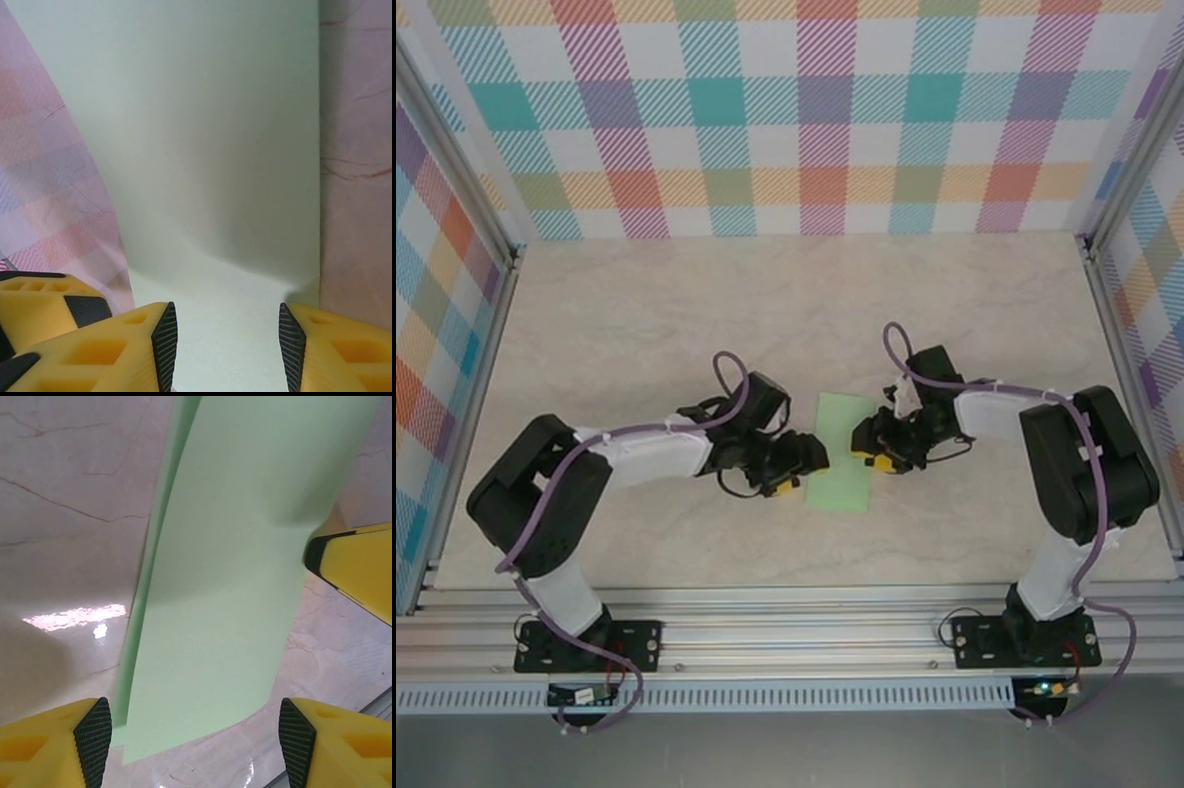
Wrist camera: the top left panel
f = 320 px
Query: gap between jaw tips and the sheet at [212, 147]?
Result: Roughly 4.9 centimeters.
